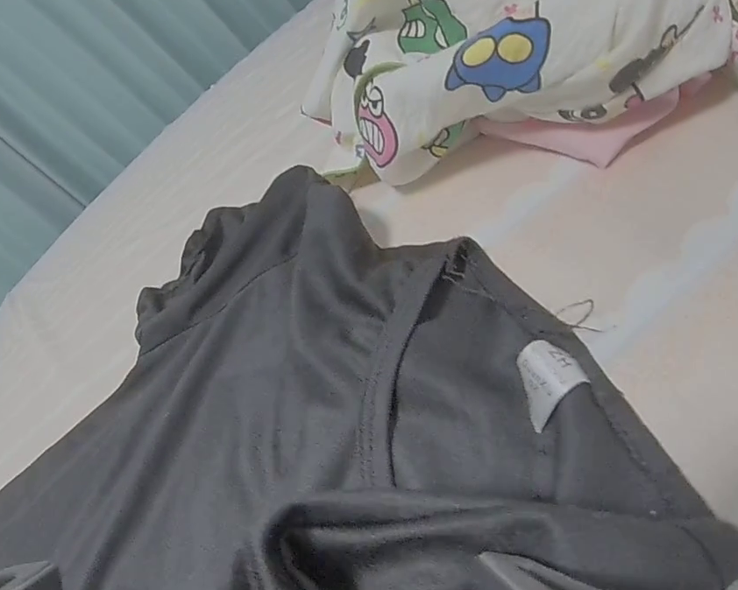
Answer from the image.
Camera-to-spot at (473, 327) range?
About 6.6 inches from the camera.
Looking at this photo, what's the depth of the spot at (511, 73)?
7.2 inches from the camera.
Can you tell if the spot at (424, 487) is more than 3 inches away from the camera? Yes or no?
yes
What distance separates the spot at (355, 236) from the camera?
It's roughly 8.6 inches from the lens.
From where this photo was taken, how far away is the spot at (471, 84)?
I'd estimate 7.5 inches.
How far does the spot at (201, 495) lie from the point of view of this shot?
About 7.3 inches from the camera.
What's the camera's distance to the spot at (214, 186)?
Estimated at 18.8 inches.
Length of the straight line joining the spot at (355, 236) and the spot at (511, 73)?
Estimated: 3.9 inches.
